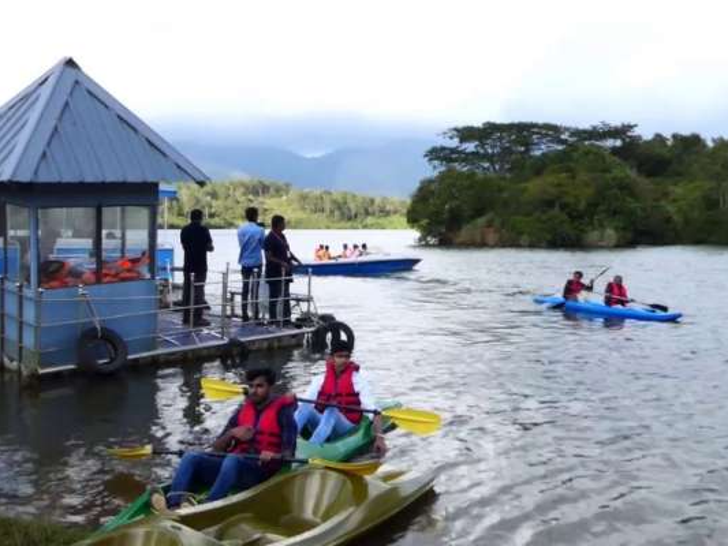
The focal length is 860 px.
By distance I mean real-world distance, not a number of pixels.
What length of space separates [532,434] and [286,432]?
18.0ft

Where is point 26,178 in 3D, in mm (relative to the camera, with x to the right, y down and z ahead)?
(-5285, -1488, 13283)

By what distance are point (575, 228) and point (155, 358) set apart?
65.6 meters

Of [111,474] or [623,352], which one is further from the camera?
[623,352]

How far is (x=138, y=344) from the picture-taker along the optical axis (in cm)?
1589

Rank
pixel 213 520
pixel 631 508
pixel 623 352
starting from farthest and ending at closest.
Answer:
pixel 623 352 → pixel 631 508 → pixel 213 520

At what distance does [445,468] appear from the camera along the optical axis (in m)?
11.1

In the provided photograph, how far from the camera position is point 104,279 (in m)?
15.0

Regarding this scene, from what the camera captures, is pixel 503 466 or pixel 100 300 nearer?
pixel 503 466

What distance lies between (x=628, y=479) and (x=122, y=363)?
28.4 feet

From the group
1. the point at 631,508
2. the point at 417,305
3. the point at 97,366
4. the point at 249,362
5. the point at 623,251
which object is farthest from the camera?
the point at 623,251

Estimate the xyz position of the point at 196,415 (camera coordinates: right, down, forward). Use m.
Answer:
(-2.60, 2.21, 13.23)

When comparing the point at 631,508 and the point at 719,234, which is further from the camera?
the point at 719,234

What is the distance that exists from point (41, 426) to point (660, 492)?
8306 millimetres

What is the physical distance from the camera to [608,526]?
943cm

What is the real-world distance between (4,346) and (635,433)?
35.4ft

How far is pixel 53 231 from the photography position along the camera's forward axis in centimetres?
1430

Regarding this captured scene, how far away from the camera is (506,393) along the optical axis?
1585cm

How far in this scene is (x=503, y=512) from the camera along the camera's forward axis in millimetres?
9664

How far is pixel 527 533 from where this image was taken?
911cm

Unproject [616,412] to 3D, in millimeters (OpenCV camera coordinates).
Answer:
(4192, 2327, 14556)

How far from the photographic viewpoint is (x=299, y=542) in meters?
6.98

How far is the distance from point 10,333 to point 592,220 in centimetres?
6862
